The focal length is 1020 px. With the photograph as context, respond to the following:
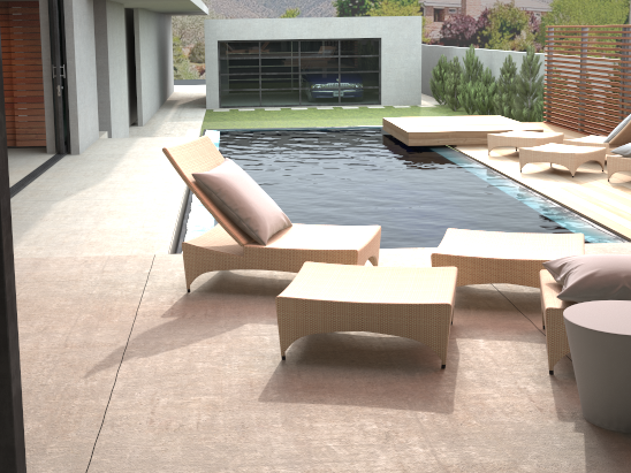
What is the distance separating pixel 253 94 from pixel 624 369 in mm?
28843

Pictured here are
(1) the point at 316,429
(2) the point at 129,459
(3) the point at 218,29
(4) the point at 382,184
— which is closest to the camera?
(2) the point at 129,459

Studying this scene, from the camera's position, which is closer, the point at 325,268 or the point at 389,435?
the point at 389,435

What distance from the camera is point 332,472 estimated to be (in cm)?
345

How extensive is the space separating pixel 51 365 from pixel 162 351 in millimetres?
513

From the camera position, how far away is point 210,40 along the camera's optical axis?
1234 inches

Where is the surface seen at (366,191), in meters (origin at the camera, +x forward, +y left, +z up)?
(11.18, -0.56, 0.50)

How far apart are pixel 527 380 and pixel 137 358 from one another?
67.9 inches

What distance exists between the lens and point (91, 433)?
3.78 meters

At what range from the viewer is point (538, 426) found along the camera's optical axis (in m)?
3.85

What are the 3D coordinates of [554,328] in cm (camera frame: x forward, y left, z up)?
(435, -100, -39)

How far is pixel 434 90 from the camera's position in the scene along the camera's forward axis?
31.3 m

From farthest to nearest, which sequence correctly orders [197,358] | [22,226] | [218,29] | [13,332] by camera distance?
[218,29]
[22,226]
[197,358]
[13,332]

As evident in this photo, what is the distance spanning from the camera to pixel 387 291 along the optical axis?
471 centimetres

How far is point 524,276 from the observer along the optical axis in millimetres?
5284

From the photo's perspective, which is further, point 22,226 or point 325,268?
point 22,226

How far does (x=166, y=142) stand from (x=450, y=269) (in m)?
11.7

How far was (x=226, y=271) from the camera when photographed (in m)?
6.28

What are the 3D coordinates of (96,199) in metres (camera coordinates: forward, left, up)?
(10.78, 2.35, 0.39)

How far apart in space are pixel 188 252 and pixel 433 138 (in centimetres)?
971

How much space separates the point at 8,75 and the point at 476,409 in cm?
1647

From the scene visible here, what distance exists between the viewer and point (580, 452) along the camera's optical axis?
361 centimetres

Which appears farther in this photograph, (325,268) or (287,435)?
(325,268)
